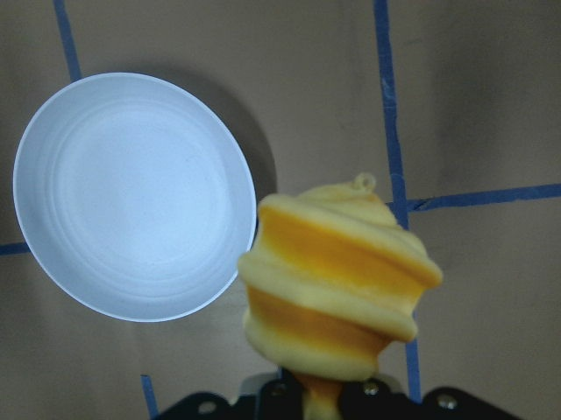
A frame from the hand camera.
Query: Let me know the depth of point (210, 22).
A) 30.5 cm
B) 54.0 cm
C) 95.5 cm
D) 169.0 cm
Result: A) 30.5 cm
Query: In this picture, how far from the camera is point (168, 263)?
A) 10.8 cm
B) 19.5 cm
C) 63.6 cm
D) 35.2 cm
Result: D) 35.2 cm
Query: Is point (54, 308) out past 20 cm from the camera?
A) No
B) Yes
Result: B) Yes
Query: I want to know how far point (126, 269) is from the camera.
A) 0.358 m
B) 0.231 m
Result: A) 0.358 m
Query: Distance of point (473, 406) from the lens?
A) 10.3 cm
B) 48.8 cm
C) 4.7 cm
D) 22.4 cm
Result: A) 10.3 cm
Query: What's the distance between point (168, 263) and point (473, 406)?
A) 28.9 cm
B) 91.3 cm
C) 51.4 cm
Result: A) 28.9 cm
